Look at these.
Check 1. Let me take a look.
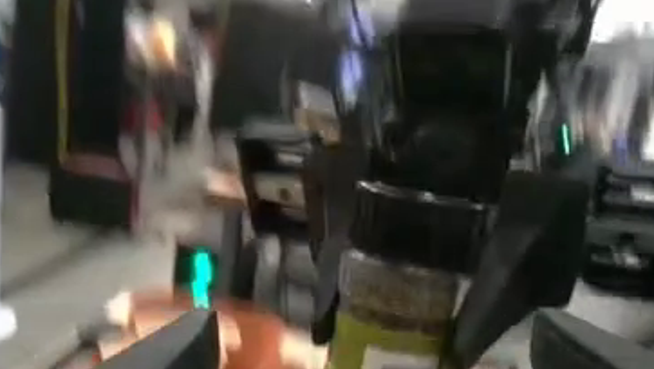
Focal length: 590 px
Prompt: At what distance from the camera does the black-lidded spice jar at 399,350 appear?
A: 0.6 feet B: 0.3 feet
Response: A

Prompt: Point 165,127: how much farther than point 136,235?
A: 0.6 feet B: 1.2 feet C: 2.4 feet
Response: C

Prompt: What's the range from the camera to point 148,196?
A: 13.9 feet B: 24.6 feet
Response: A

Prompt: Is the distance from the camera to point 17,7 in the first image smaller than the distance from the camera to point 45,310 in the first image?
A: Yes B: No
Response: B

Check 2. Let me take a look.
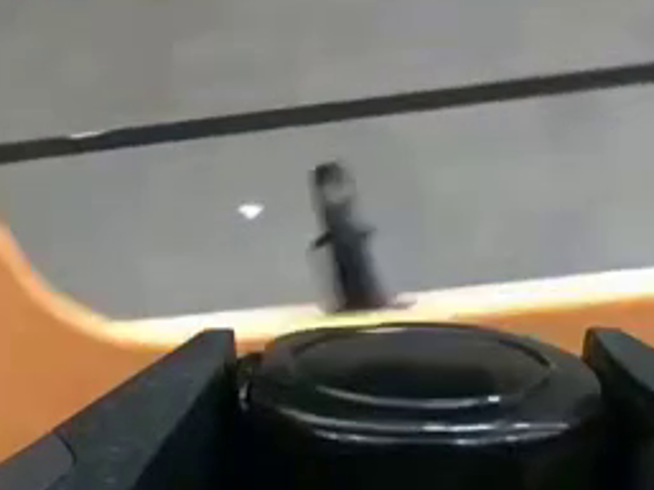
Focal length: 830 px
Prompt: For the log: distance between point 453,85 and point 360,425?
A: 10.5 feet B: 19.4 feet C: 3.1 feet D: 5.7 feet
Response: D

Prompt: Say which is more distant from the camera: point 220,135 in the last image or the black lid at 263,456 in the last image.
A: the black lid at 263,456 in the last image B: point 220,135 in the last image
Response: B

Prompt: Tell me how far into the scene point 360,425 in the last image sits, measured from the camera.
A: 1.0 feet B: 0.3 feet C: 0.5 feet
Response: B

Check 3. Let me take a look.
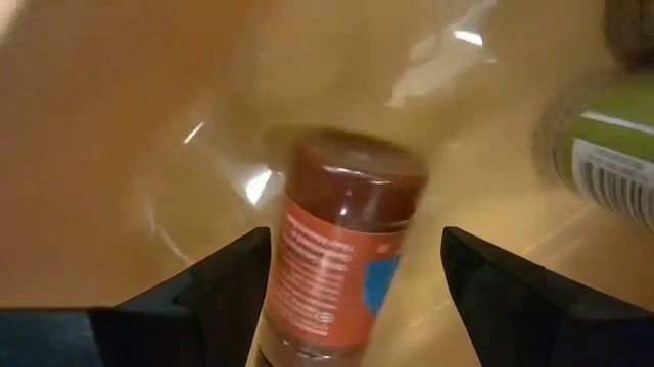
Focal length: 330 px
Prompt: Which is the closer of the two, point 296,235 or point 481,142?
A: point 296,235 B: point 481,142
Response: A

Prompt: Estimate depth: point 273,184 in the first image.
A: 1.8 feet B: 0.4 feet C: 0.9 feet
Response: C

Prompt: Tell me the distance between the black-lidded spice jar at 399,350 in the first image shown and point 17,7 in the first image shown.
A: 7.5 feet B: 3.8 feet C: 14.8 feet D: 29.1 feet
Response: C

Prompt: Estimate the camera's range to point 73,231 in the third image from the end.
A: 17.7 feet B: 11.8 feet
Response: B

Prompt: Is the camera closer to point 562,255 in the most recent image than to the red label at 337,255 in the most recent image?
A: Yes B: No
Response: B

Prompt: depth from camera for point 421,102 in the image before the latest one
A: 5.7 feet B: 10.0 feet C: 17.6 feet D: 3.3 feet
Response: A

